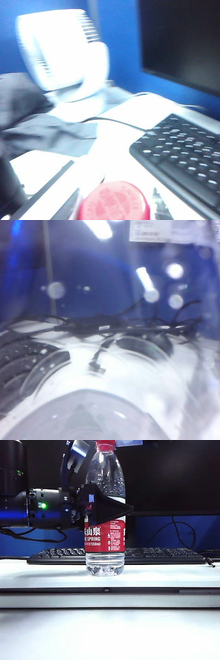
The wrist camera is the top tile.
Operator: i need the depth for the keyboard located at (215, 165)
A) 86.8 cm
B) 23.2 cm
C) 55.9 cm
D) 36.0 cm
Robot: D
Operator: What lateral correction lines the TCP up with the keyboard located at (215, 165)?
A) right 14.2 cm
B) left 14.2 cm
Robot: A
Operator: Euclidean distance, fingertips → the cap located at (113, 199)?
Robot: 1.0 cm
